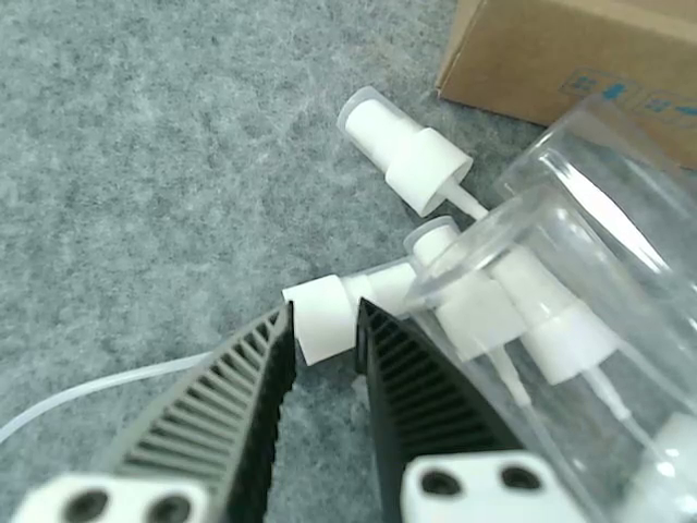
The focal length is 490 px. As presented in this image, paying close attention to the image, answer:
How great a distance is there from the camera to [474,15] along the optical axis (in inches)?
5.58

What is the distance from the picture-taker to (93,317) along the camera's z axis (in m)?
0.161

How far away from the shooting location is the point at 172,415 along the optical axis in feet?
0.299

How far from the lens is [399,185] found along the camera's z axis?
161mm

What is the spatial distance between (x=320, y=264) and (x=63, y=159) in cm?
9.6

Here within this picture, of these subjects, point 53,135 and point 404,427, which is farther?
point 53,135

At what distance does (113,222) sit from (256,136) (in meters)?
0.057

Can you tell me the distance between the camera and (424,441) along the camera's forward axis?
0.087m

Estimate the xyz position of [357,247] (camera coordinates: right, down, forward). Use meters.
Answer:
(0.002, -0.006, 0.167)

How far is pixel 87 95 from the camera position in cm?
17.5

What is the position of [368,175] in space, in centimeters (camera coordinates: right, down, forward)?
(0.6, -3.2, 17.3)

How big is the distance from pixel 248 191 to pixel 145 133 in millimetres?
42

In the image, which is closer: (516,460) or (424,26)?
(516,460)

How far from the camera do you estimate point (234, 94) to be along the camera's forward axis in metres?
0.176

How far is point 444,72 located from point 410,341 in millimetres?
104

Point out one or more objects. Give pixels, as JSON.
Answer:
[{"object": "clear bottle", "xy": [589, 230]}]

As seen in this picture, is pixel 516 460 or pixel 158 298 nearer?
pixel 516 460

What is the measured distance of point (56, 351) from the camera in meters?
0.159
